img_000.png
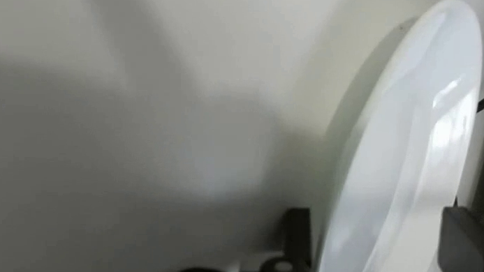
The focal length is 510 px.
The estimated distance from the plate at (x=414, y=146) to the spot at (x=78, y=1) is 17.6 centimeters.
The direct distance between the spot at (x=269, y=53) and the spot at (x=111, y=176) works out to 5.6 centimeters.
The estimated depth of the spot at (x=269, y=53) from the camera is 13.7 centimeters.
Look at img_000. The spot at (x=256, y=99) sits 13.7 centimeters from the camera.
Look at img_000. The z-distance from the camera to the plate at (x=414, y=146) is 22.9 centimeters.
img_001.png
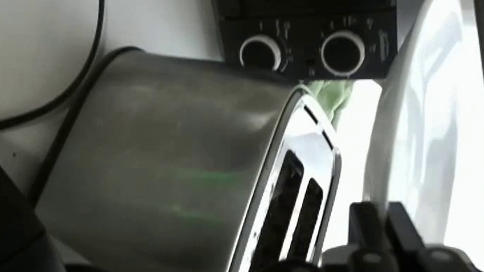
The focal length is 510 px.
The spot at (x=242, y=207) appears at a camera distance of 33.8 centimeters.
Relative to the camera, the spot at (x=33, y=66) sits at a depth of 39.0 centimeters.
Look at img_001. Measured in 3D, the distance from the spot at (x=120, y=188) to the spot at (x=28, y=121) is 8.7 centimeters.
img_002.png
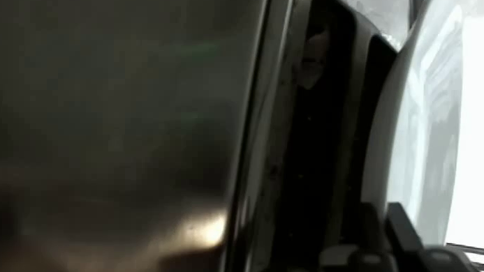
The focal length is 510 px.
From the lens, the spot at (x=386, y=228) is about 14.4 centimeters away.
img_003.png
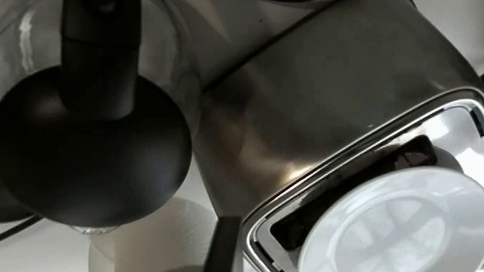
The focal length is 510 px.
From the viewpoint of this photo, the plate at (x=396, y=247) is 42.0 centimeters away.
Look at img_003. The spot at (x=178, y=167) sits 32.2 centimeters from the camera.
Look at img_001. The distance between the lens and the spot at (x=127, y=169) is 37.7 centimeters.
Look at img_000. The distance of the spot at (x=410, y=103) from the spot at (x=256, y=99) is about 10.0 centimeters.
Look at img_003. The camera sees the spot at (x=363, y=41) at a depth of 42.7 centimeters.
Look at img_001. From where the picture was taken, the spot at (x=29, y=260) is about 17.2 centimeters away.
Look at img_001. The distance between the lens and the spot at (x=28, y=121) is 39.1 centimeters.
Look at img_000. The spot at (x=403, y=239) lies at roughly 25.1 centimeters from the camera.
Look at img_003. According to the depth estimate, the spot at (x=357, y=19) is 44.7 centimeters from the camera.
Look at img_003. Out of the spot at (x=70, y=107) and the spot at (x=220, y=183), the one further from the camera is the spot at (x=220, y=183).
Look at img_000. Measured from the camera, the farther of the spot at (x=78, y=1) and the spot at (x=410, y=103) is the spot at (x=410, y=103).
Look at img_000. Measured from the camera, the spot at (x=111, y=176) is 10.4 centimeters away.
